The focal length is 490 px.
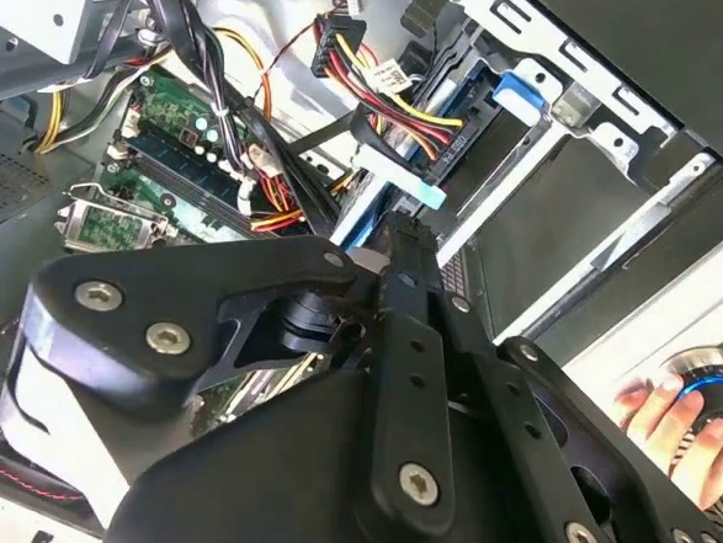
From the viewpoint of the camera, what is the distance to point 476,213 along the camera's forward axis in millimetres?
188

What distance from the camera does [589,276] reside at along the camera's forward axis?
18.1cm

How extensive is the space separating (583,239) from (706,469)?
0.28 metres

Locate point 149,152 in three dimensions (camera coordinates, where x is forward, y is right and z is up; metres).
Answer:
(0.310, -0.134, 0.076)

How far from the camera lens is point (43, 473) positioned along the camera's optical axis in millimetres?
317

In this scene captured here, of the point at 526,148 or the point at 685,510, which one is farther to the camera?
the point at 526,148

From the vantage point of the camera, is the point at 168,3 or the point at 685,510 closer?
the point at 685,510

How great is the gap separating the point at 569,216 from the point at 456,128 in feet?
0.36

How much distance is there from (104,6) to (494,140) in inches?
7.78

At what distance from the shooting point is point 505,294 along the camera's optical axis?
0.884 ft

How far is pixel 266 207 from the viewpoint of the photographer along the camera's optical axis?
0.30 m

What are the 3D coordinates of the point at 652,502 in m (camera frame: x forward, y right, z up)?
(0.083, 0.051, -0.040)

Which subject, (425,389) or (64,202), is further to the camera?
(64,202)

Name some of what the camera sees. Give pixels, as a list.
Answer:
- wire connector (330,42)

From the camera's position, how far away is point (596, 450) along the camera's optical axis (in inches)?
3.79

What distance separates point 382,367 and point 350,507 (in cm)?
2.5

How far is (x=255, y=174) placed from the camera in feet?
0.92

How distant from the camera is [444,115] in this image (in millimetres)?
190
